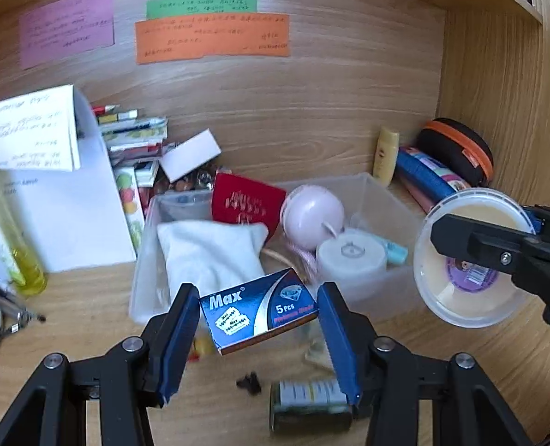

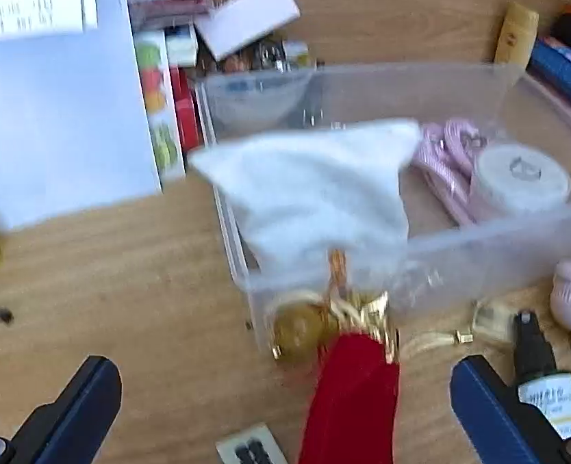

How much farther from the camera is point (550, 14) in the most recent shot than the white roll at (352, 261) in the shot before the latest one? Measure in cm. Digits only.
19
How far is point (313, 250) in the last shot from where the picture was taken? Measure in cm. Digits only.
21
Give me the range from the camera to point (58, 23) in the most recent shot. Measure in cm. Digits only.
15
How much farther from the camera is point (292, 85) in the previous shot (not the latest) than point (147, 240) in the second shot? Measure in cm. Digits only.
12
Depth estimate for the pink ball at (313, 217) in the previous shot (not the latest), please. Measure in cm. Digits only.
26
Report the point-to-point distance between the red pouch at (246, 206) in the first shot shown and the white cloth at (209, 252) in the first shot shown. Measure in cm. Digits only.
7
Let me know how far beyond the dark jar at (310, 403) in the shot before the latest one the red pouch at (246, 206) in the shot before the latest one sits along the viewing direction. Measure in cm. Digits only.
14
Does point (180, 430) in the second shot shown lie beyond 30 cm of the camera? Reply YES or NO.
NO
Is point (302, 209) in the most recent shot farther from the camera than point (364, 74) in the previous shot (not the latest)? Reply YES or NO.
NO
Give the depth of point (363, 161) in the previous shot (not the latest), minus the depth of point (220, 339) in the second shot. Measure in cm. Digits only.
28
